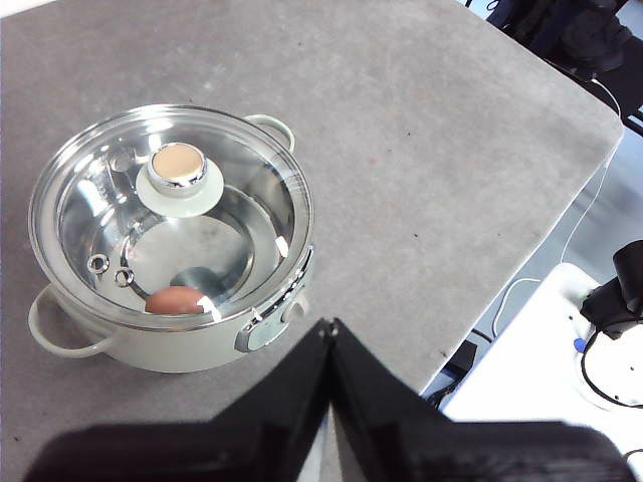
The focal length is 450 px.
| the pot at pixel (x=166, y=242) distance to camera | 522mm |
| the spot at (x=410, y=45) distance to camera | 820mm |
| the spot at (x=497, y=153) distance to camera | 723mm |
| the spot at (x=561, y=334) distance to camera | 578mm |
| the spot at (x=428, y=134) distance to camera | 716mm |
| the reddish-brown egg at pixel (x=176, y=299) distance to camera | 403mm |
